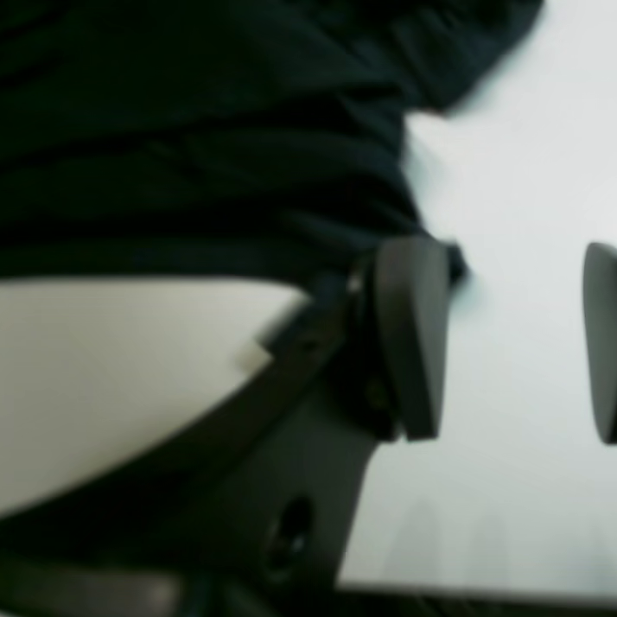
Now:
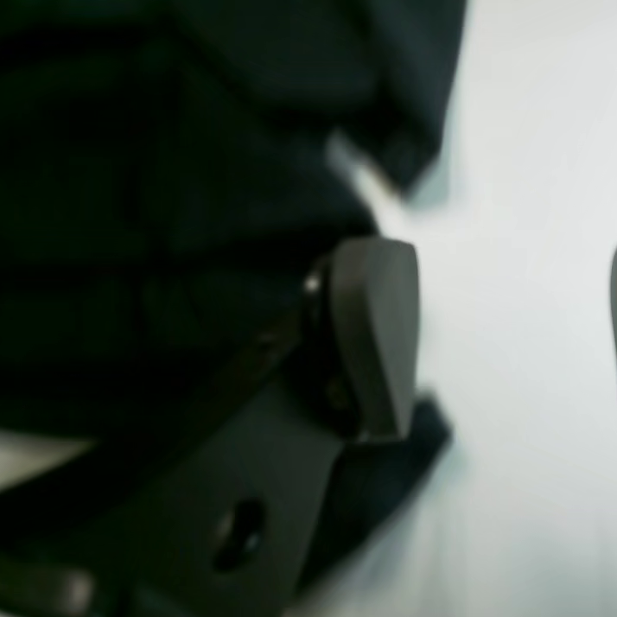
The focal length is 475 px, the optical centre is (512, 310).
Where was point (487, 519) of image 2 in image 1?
[473, 364]
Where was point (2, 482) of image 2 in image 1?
[37, 352]
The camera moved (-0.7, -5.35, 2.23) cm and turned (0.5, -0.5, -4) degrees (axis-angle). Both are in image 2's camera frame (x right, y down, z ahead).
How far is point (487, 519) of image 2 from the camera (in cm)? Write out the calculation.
Same point in image 1: (473, 364)
Lens distortion: small
With the camera's turn undone = (473, 364) rotated by (-0.5, 0.5, 4) degrees = (473, 365)
Shift in y = 365 − 519 = -154 px
Pixels from centre = 365 − 310 = 55 px
Depth = (focal length × move down − pixels from centre × move ahead) ÷ shift = (475 × (-5.35) − 55 × 2.23) ÷ (-154) = (-2541.25 − 122.65) ÷ (-154) = -2663.9 ÷ (-154) = 17.3 cm
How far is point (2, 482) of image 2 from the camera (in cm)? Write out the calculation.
Same point in image 1: (37, 352)
Lens distortion: too large to triangulate
Estimated depth ≈ 15.8 cm
